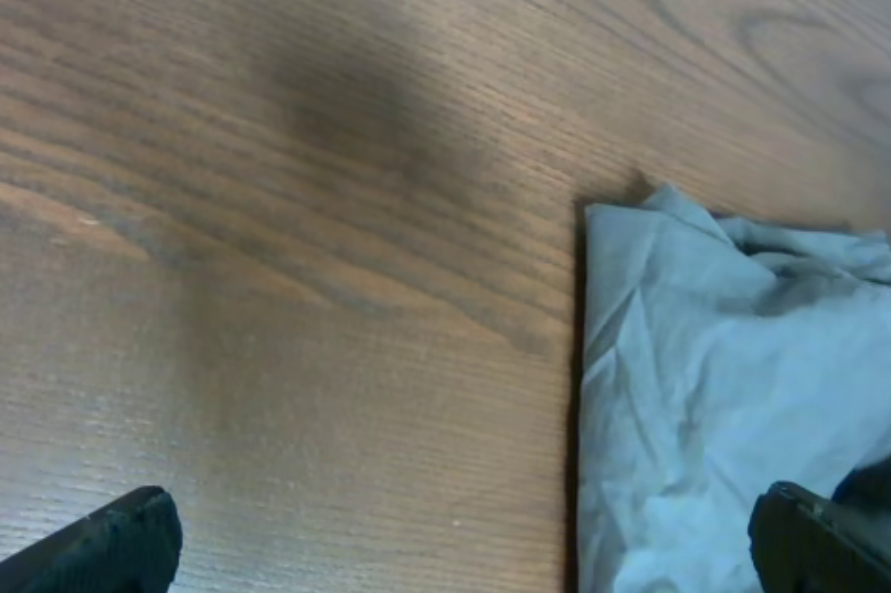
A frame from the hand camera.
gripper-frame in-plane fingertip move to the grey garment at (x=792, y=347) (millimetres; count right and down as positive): [183, 102]
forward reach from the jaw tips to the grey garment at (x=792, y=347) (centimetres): 23
